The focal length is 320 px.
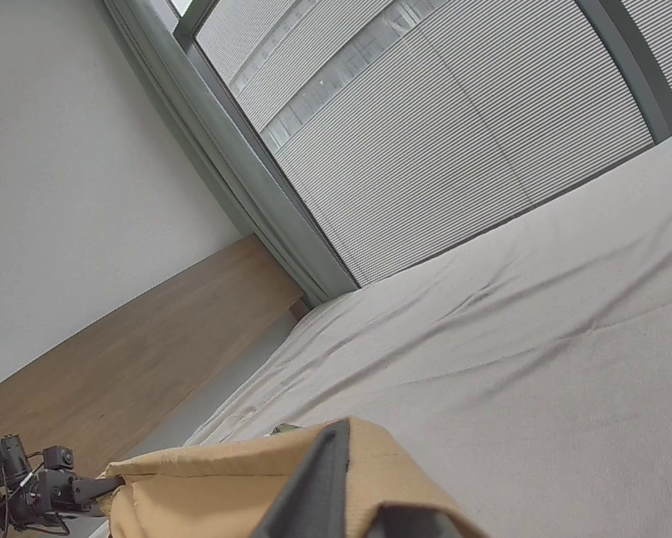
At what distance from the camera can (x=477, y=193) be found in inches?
43.24

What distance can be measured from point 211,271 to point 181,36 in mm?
1274

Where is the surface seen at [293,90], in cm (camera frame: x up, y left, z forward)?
(77.9, 19.4, 129.1)

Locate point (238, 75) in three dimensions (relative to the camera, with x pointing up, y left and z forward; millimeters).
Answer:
(935, 487, 1386)

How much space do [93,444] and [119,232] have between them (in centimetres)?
77.3

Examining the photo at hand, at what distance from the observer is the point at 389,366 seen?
0.637m

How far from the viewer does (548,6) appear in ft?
2.370

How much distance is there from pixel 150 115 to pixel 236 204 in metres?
0.678

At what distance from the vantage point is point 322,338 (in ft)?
3.490

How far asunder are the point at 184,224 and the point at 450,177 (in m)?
1.141

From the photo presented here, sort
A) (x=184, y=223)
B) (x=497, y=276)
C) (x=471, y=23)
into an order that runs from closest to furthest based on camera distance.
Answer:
(x=497, y=276) → (x=471, y=23) → (x=184, y=223)

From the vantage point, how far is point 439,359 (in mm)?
547

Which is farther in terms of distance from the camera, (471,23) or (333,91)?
(333,91)

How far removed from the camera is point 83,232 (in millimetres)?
1019

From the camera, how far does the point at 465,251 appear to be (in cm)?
97.5

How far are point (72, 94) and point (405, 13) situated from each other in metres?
1.491

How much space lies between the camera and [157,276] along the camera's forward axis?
46.55 inches

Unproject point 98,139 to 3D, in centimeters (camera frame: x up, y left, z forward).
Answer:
(56.0, 105.8, 116.7)

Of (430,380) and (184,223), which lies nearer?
(430,380)

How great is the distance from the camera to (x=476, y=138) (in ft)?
3.367

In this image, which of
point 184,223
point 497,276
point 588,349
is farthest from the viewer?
point 184,223

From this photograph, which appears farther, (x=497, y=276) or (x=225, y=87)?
(x=225, y=87)

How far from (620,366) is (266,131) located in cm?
154.2
